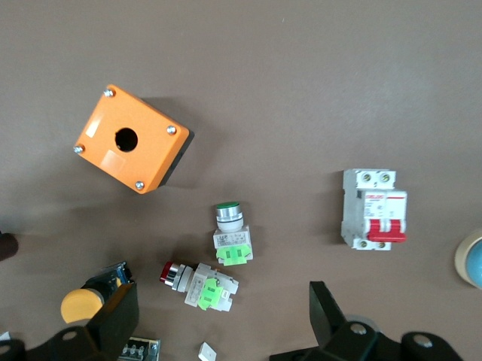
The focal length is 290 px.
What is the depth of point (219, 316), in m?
0.341
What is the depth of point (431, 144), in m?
0.309
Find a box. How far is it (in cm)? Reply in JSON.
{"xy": [130, 138], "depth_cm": 27.5}
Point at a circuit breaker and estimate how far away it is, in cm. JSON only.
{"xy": [373, 210], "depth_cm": 25.5}
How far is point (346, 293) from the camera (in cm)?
33.0
